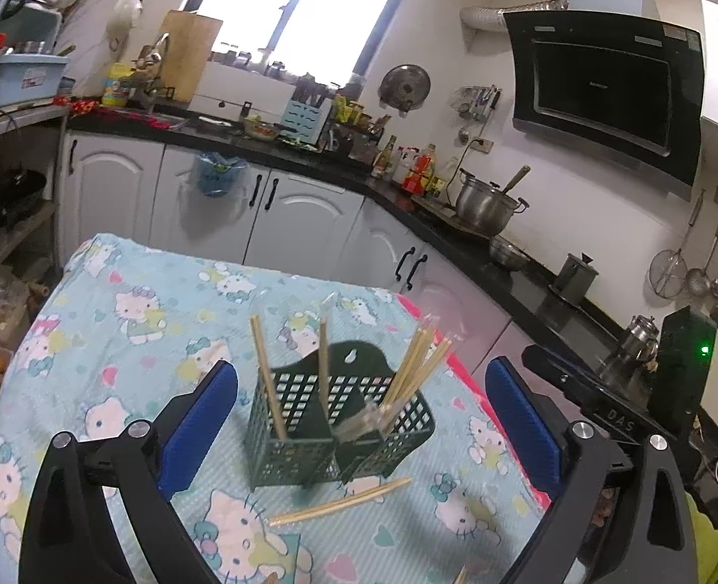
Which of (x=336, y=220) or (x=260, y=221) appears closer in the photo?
(x=260, y=221)

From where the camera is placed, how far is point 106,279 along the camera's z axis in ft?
1.30

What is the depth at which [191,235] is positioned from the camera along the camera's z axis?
106.2 cm

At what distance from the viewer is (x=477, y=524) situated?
1.002 feet

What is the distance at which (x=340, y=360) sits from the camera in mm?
299

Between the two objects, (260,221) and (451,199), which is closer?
(260,221)

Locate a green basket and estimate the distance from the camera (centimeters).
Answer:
(307,446), 24.1 centimeters

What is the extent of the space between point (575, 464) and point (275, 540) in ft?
0.96

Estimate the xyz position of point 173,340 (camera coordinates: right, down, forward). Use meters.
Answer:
(-0.261, 0.070, 0.385)

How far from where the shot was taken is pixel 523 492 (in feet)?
1.22

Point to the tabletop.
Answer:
[118,323]

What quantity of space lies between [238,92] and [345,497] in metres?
1.66

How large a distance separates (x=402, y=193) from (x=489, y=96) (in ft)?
2.59

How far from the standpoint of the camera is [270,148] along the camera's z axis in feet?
3.71

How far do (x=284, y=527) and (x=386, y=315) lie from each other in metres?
0.51

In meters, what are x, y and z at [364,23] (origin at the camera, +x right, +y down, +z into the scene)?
(0.036, -1.547, 1.322)

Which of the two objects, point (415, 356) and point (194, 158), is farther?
point (194, 158)

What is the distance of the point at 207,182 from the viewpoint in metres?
0.89

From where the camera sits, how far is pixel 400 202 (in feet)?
3.80
